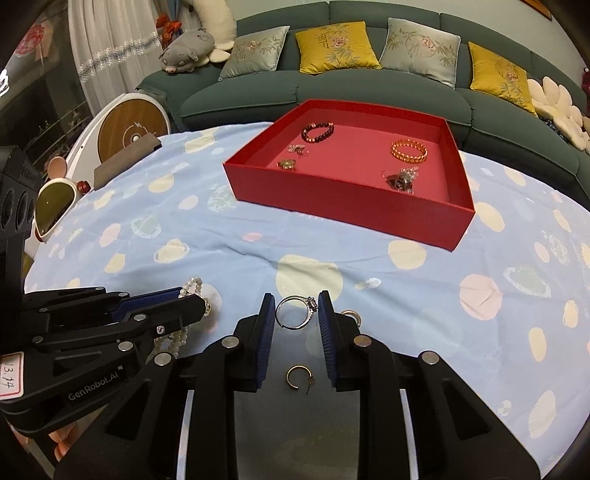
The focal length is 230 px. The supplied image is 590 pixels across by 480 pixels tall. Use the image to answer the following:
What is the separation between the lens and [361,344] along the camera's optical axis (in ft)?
0.240

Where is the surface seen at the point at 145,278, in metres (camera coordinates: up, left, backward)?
(-0.039, 0.152, -0.193)

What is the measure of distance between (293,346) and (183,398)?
9.3 centimetres

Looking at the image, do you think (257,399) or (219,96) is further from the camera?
(219,96)

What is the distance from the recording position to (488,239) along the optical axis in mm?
169

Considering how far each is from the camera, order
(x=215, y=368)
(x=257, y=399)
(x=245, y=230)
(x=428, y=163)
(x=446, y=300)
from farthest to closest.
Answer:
(x=428, y=163)
(x=245, y=230)
(x=446, y=300)
(x=257, y=399)
(x=215, y=368)

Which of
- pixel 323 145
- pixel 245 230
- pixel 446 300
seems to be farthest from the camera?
pixel 323 145

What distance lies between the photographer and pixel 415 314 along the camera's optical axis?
140 mm

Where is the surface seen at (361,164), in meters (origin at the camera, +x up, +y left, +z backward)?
(0.098, -0.086, -0.274)

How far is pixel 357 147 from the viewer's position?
0.995 feet

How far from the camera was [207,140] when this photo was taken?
0.387m

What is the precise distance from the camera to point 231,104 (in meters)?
0.886

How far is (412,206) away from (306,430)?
0.174 m

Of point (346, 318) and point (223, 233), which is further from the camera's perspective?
point (223, 233)

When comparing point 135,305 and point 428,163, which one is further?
point 428,163

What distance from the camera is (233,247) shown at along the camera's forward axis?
0.202 m

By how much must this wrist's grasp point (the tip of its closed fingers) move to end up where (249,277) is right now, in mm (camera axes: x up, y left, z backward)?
(6, 39, -53)

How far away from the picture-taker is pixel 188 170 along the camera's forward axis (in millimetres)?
314

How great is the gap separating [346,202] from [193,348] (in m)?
0.170

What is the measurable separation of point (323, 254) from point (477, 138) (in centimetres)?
87.1

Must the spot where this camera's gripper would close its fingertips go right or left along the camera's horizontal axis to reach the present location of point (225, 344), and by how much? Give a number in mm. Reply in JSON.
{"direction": "left", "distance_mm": 27}

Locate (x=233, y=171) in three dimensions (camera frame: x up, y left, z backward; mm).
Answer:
(70, 62, -219)

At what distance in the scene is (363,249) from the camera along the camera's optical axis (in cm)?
18.5

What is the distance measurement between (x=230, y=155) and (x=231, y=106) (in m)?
0.748

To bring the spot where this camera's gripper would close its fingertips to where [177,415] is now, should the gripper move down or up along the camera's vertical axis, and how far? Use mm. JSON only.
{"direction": "down", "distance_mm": 20}

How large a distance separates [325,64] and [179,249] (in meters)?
1.140

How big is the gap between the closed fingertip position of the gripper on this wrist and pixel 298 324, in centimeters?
3.2
